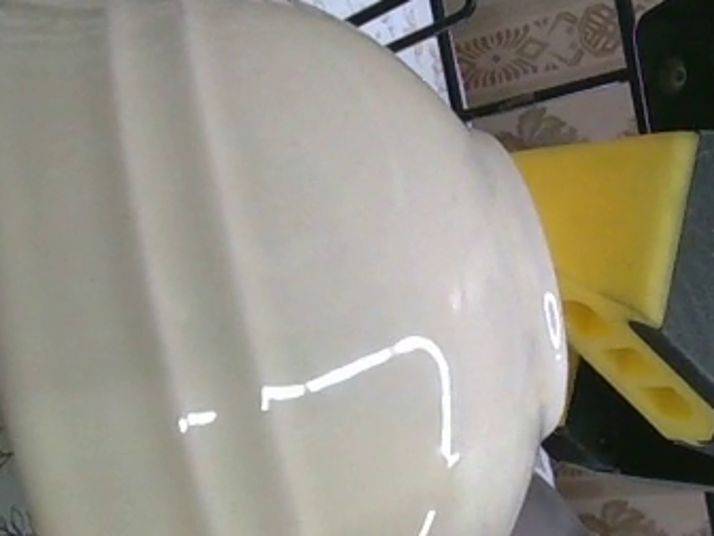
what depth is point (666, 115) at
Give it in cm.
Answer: 22.0 centimetres
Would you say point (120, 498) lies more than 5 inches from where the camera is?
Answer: no
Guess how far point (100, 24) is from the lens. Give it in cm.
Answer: 7.9 centimetres
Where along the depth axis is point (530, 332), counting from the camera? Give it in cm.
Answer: 10.0 centimetres
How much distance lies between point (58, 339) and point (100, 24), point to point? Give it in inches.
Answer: 1.2 inches
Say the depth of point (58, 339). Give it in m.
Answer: 0.073 metres
